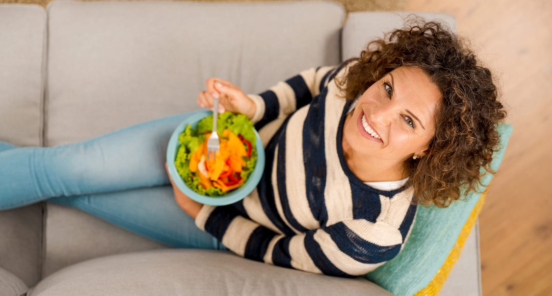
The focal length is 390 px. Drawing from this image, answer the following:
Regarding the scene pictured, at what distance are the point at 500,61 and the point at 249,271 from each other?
5.46ft

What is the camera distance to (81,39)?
53.4 inches

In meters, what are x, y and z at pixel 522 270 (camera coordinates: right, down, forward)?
(1.13, 0.56, 1.77)

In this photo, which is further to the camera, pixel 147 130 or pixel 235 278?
pixel 147 130

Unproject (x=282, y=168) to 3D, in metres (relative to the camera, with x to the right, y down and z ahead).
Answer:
(0.02, 0.06, 1.15)

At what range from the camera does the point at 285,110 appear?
1288 mm

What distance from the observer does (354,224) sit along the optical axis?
986 mm

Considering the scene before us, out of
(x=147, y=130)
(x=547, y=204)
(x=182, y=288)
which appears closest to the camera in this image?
(x=182, y=288)

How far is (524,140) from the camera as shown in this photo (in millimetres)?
1882

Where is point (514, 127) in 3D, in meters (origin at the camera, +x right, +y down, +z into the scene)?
(1.18, -0.10, 1.91)

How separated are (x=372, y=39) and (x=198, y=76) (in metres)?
0.63

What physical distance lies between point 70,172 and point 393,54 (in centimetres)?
99

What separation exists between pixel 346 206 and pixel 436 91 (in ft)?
1.19

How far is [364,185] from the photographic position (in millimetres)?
1004

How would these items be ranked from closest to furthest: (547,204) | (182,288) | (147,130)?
(182,288)
(147,130)
(547,204)

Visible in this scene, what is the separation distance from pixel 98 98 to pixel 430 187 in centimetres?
111

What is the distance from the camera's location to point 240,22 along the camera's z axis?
1414mm

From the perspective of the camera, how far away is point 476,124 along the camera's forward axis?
2.98 feet

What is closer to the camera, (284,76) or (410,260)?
(410,260)

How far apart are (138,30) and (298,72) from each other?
60 cm

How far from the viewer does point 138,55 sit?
54.2 inches

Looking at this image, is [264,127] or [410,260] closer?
[410,260]

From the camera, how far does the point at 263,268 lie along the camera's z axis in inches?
41.7
